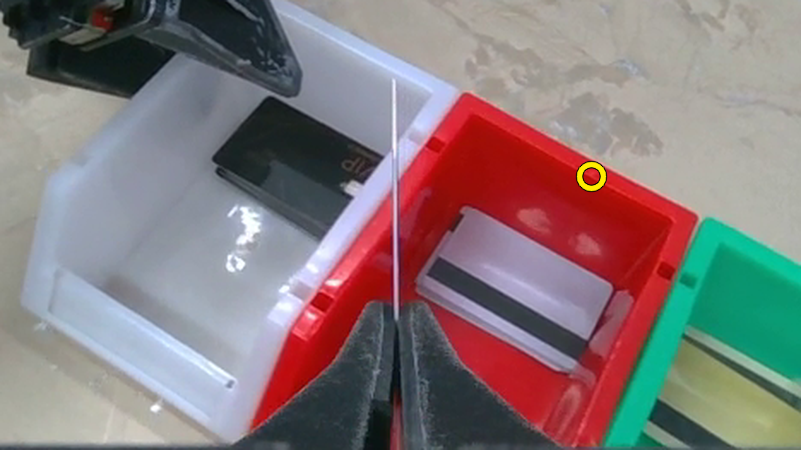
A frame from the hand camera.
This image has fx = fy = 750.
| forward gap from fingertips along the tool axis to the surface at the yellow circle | 14.3 cm. |
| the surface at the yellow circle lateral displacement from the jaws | Right: 8.3 cm. |
